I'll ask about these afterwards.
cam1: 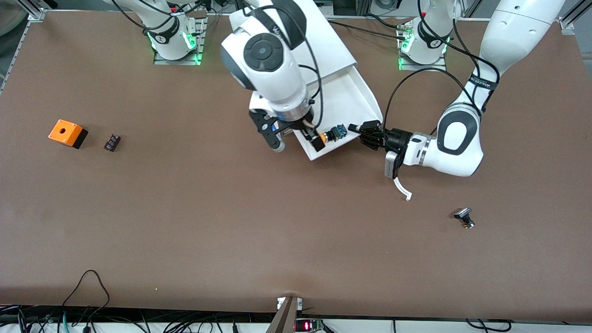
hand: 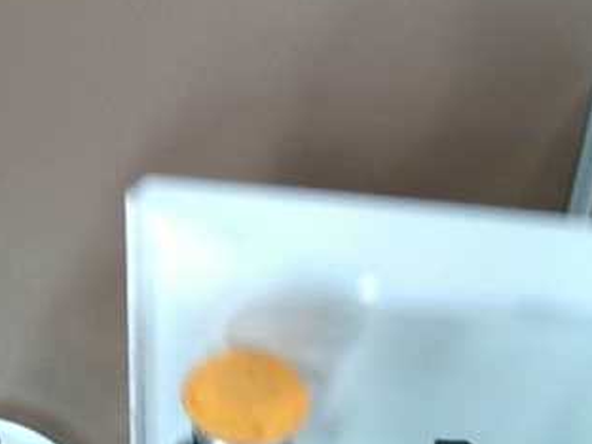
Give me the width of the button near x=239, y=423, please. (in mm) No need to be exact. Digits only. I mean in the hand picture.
37
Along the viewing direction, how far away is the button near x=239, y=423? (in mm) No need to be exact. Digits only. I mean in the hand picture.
216
